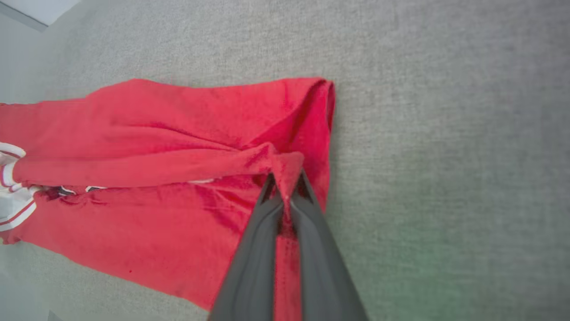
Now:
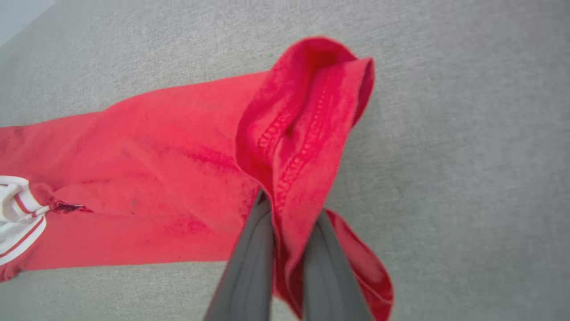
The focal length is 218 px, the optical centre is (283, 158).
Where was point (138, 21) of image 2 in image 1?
out of view
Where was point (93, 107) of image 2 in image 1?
[179, 85]
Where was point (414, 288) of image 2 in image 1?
out of view
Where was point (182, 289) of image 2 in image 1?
out of view
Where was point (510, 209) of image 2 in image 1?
out of view
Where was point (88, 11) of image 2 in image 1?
out of view
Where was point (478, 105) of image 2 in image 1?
out of view
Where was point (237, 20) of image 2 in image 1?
out of view
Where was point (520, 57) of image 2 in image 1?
out of view
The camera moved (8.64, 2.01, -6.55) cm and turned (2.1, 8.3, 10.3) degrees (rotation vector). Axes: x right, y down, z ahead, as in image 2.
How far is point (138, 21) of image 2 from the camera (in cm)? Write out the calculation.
In image 1: out of view, so can't triangulate
Depth ≈ 22.6 cm
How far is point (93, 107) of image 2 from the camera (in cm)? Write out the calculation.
In image 1: (179, 85)
Lens distortion: too large to triangulate
Depth ≈ 22.0 cm
